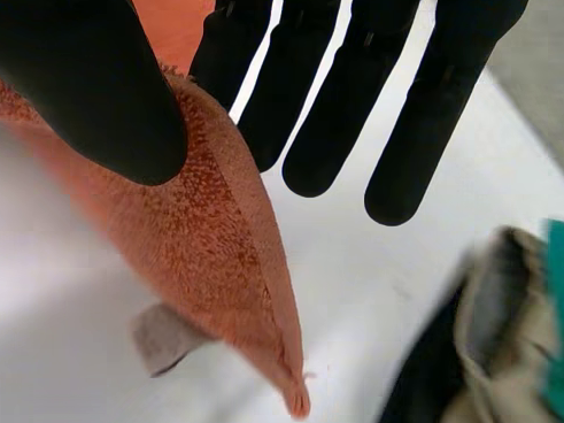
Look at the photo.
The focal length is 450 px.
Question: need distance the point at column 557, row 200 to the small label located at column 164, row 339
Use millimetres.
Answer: 529 millimeters

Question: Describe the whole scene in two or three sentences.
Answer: Black gripper fingers reach in from the top of the view, next to an orange-red fuzzy cloth that hangs down to a pointed corner. Behind it is a plain white surface. At the lower right are blurry tan, black and teal items that look like fabric.

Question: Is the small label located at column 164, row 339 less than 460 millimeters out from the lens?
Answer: yes

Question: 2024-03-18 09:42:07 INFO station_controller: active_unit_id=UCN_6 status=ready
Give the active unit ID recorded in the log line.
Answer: The active unit ID is UCN_6.

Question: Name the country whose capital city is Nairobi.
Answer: Nairobi is the capital of Kenya.

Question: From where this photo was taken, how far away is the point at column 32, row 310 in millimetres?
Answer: 235 millimeters

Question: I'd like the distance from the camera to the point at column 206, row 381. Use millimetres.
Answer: 268 millimeters

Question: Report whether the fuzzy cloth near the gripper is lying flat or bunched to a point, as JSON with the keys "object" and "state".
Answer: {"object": "fuzzy cloth", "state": "bunched to a point"}

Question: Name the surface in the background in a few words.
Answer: A plain white surface, probably a tabletop

